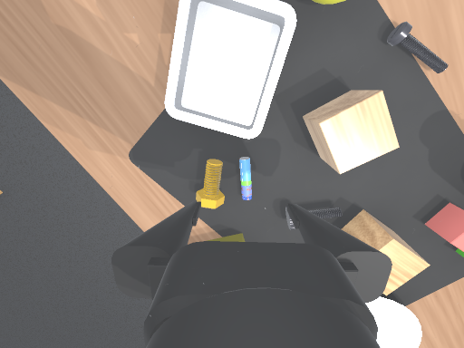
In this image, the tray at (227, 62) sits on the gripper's left.
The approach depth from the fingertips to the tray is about 1.7 inches.
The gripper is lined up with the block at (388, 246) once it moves 5.0 inches to the right and 1.5 inches down.
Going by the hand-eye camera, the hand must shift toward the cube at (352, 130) up.
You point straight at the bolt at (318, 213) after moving 3.0 inches to the right and 1.0 inches down.
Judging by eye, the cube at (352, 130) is 6.0 inches from the camera.
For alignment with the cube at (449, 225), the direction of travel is right.
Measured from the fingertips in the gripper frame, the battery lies 0.1 inches to the right, 0.4 inches up and 1.5 inches forward.
